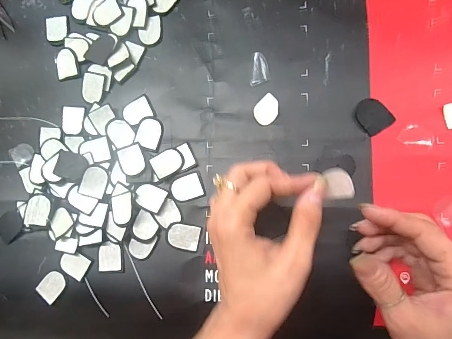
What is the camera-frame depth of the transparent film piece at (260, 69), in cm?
31.3
